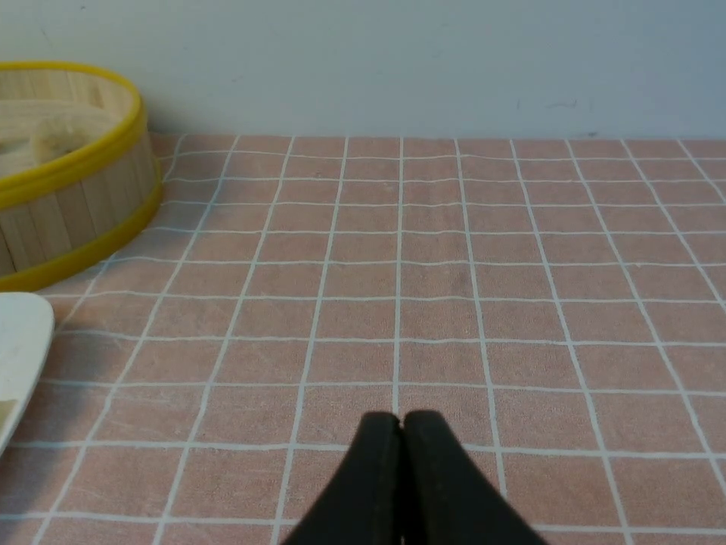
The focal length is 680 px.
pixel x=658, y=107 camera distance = 0.585 m
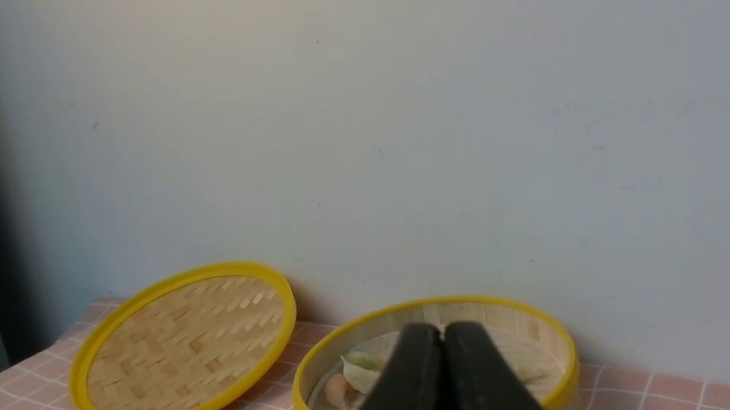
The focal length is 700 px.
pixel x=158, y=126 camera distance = 0.966 m
